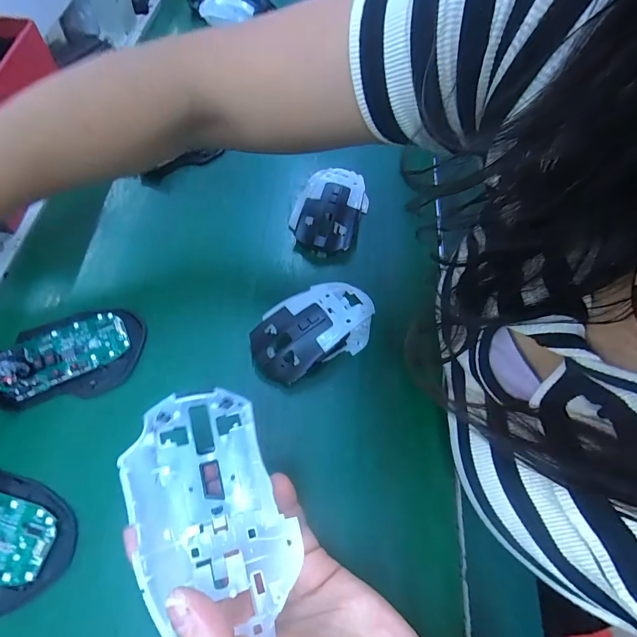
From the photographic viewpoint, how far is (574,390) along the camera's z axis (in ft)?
0.623

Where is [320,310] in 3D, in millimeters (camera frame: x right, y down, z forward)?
(0, -5, 296)

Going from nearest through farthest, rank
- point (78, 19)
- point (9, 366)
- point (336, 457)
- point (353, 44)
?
point (353, 44), point (9, 366), point (336, 457), point (78, 19)

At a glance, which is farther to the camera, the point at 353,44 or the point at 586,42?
the point at 353,44

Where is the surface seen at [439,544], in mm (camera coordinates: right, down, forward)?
(92, 175, 277)

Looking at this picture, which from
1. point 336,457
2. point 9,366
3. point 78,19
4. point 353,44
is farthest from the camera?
point 78,19

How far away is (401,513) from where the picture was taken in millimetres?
295

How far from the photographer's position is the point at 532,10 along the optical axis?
169 mm

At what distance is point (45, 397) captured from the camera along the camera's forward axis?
27.0 cm

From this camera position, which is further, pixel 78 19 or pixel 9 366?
pixel 78 19

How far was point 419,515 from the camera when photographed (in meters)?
0.291

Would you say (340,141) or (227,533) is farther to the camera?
(340,141)

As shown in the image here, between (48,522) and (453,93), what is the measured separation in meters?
0.352

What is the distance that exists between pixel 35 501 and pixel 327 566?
20.5 centimetres

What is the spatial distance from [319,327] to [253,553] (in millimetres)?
162

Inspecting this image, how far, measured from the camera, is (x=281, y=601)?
0.486 ft

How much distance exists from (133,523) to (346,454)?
0.682 feet

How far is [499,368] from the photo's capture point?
0.229 m

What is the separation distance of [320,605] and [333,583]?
0.038 ft

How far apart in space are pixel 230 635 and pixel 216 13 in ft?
2.154

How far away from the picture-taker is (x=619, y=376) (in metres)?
0.166

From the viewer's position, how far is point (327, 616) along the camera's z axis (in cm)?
16.4

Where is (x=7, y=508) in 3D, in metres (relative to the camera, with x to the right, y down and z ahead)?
(-0.210, 0.128, 0.225)
